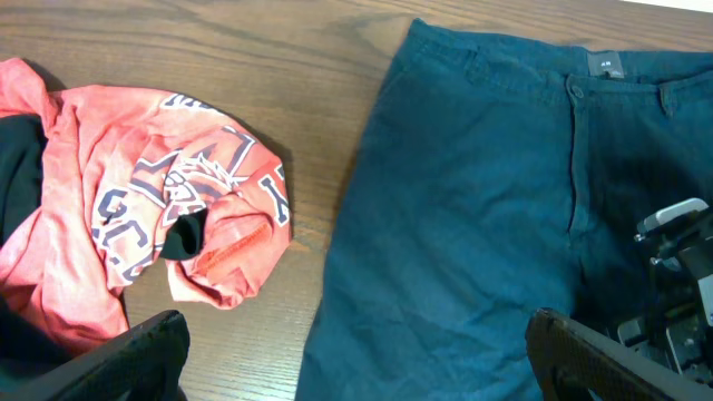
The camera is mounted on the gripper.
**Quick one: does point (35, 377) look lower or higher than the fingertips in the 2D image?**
Lower.

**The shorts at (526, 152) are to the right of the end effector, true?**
Yes.

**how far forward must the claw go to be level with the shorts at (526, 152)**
293 millimetres.

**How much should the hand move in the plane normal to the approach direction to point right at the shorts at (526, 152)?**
Right by 176 millimetres / down by 49 millimetres.

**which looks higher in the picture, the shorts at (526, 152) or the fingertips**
The shorts at (526, 152).

